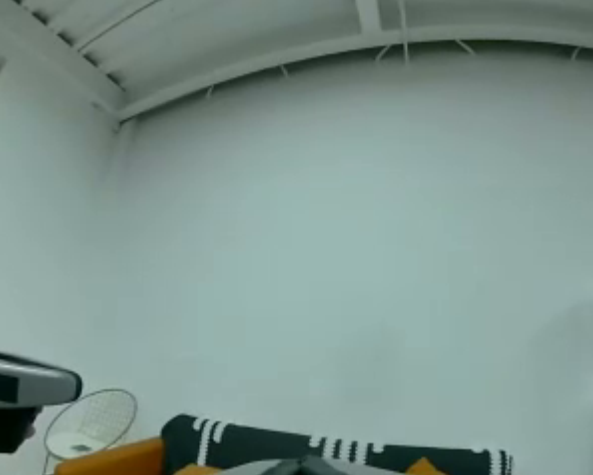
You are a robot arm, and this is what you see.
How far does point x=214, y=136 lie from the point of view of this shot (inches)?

77

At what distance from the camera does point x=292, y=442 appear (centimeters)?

107

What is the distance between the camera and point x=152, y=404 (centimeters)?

140

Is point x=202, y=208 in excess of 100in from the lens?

No

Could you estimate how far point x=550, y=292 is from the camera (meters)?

1.02

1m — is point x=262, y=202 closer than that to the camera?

No

